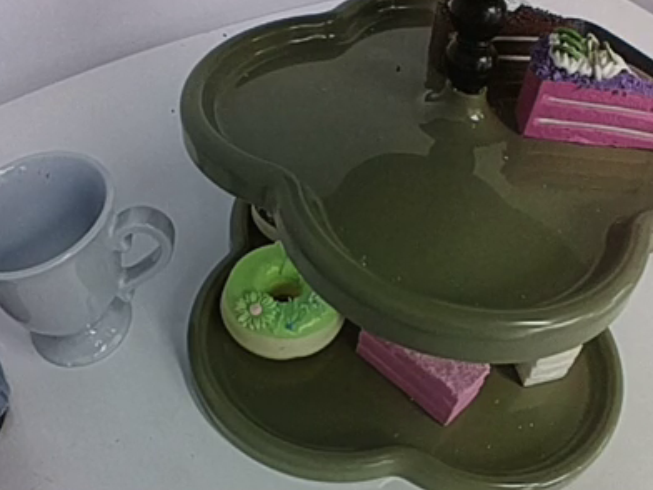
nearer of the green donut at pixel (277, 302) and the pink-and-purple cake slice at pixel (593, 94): the pink-and-purple cake slice
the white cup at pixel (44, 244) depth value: 11.6 inches
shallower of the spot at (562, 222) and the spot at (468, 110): the spot at (562, 222)
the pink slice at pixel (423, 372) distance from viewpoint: 10.8 inches
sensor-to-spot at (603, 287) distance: 6.7 inches
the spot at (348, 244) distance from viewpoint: 7.5 inches
